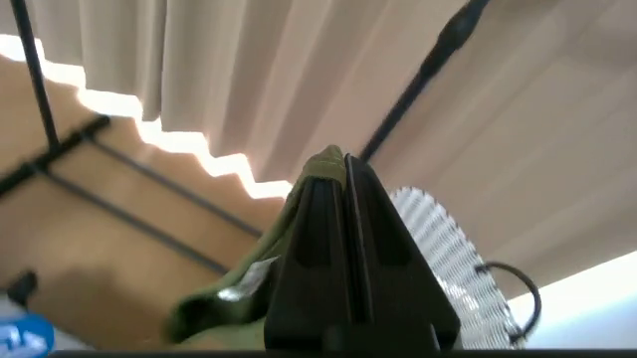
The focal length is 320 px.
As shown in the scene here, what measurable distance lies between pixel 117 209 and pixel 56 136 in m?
0.25

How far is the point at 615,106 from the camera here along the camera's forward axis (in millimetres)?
677

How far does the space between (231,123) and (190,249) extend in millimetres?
382

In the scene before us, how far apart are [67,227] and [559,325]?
1.29m

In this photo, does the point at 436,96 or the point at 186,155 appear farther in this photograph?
the point at 186,155

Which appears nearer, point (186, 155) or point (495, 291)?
point (495, 291)

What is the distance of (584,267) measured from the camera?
2.803ft

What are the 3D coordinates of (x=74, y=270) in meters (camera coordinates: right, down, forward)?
(-0.552, 0.203, 0.723)

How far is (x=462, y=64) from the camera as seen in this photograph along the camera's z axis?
700mm

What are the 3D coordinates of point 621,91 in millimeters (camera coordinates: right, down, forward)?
(617, -182, 656)

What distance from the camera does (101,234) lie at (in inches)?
31.02

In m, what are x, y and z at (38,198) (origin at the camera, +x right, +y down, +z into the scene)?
(-0.685, 0.042, 0.782)

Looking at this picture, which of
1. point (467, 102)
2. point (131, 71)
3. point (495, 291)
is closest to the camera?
point (495, 291)

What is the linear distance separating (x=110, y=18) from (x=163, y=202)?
501 mm

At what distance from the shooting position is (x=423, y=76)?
68.8 centimetres

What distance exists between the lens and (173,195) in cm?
91.1

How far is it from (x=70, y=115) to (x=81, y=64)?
0.16 meters

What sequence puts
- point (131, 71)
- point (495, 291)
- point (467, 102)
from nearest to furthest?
point (495, 291) < point (467, 102) < point (131, 71)

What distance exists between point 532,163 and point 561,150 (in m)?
0.07

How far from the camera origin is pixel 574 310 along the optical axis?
85.0 cm

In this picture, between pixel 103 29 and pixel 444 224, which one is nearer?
pixel 444 224

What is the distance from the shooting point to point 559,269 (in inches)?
35.26

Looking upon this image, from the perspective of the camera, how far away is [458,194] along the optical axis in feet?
3.09
